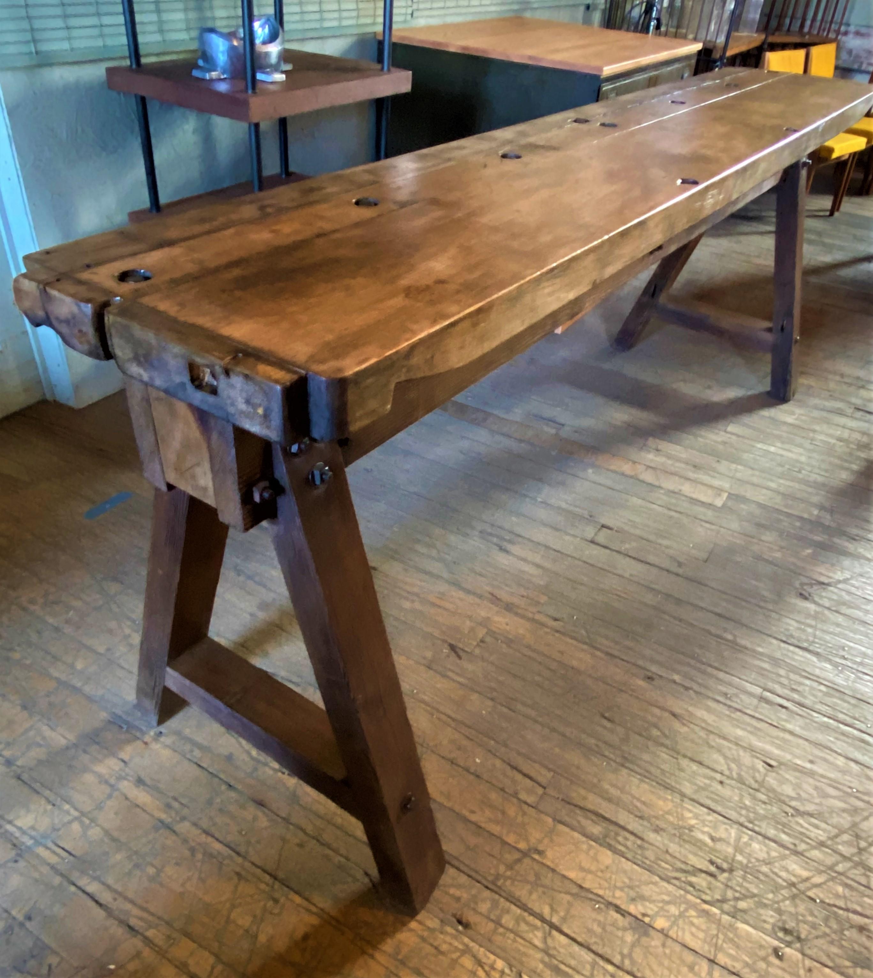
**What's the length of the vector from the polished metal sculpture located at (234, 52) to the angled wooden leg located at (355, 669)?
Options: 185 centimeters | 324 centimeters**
185 centimeters

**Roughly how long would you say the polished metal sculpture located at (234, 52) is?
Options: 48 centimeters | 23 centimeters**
23 centimeters

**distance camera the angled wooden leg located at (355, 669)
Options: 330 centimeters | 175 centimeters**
175 centimeters

